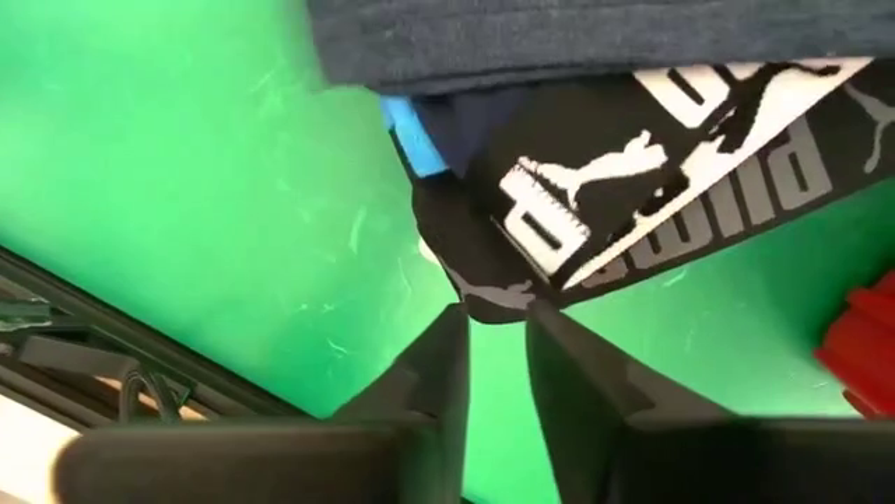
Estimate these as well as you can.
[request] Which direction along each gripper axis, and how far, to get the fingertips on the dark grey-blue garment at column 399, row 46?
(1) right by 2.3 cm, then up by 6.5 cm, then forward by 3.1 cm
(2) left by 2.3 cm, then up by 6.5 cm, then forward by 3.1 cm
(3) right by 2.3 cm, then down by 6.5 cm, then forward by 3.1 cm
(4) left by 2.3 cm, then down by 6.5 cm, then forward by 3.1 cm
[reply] 2
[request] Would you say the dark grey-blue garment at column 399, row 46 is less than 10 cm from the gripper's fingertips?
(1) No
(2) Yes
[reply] 2
